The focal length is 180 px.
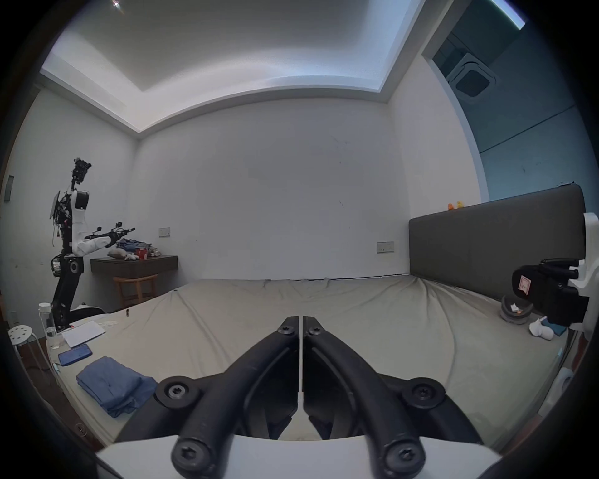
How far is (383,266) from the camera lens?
4.741 ft

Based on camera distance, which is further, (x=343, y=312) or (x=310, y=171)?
(x=310, y=171)

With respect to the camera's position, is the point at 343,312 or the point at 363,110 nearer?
the point at 343,312

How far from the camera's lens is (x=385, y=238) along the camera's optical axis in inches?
56.91

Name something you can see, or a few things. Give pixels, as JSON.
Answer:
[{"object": "blue shirt", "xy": [113, 384]}, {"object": "phone", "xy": [75, 353]}]

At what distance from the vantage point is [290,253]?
1473mm

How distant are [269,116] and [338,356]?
1963 mm

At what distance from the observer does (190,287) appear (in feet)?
3.92

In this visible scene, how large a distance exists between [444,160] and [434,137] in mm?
216

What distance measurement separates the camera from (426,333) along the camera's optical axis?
46.0cm

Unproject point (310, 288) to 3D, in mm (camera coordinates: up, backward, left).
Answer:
(-332, -1193, -76)

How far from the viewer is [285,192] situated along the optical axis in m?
1.48

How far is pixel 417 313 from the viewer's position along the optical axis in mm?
626

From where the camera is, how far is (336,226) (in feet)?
4.80

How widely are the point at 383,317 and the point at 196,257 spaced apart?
159.2 cm

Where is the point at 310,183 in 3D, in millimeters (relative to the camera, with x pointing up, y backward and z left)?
(488, -1472, -95)

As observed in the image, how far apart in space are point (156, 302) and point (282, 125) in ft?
5.84

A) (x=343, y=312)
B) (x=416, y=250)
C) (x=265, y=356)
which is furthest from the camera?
(x=416, y=250)
